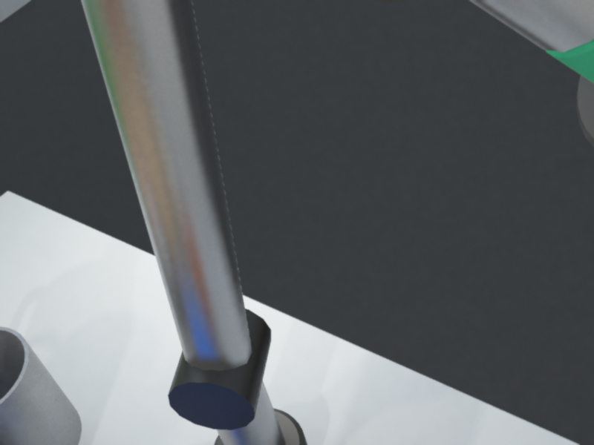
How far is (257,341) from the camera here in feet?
1.421

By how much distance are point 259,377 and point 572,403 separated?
105.5cm

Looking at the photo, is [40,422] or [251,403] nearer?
[251,403]

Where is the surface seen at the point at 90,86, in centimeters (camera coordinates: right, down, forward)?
(-72.8, -48.1, 250.1)

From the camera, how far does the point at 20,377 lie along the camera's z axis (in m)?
0.507

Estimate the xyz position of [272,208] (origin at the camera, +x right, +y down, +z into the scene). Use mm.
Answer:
(-65, -38, 1854)

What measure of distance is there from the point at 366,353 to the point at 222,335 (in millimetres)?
231

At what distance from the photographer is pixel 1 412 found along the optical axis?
0.497 m

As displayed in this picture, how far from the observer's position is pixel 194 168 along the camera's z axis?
12.05 inches

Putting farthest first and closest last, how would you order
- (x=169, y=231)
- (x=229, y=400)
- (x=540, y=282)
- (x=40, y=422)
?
(x=540, y=282)
(x=40, y=422)
(x=229, y=400)
(x=169, y=231)

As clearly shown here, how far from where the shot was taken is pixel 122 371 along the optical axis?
0.624 metres

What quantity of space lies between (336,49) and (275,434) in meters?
2.035

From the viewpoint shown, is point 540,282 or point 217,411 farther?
point 540,282

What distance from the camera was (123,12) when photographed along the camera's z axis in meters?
0.251

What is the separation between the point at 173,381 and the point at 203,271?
10.4cm

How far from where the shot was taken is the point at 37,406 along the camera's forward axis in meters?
0.525

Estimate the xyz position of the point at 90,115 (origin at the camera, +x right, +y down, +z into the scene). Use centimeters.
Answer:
(-68.9, -35.7, 236.0)

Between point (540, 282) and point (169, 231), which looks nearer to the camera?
point (169, 231)

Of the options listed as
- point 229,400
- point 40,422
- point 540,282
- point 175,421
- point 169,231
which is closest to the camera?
point 169,231

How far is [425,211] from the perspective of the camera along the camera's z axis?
174.1 centimetres

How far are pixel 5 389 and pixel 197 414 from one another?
0.819 feet

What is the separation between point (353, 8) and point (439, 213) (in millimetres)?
1134

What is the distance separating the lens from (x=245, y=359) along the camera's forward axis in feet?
1.364
